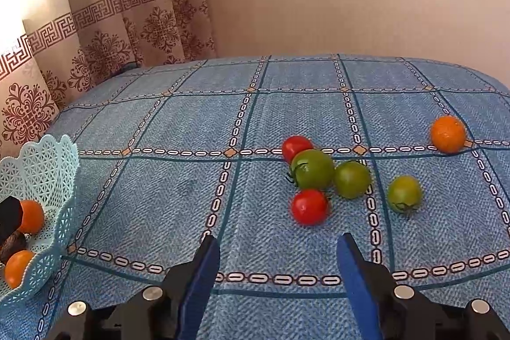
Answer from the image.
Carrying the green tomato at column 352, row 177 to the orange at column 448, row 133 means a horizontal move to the right in the frame.
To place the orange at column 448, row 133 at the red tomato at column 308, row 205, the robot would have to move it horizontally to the left in the image.
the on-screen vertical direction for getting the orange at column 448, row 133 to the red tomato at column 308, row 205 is down
